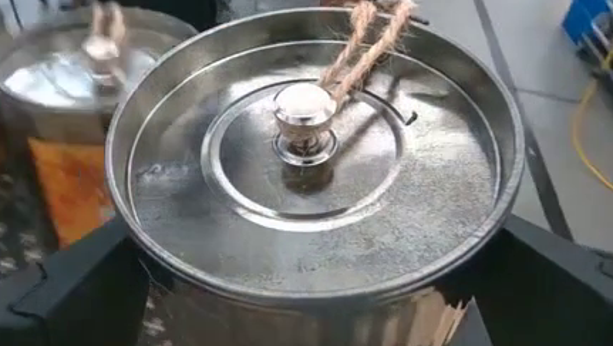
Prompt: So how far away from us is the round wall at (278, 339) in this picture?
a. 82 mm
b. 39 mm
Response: a. 82 mm

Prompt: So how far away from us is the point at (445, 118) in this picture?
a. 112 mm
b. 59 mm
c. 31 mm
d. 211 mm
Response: a. 112 mm

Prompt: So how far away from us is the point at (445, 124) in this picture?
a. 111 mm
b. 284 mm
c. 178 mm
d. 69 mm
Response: a. 111 mm

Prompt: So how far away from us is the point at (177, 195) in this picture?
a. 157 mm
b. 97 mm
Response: b. 97 mm

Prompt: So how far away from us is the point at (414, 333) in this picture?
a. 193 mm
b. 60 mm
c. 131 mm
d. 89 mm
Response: d. 89 mm

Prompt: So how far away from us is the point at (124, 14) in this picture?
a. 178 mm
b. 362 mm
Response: a. 178 mm

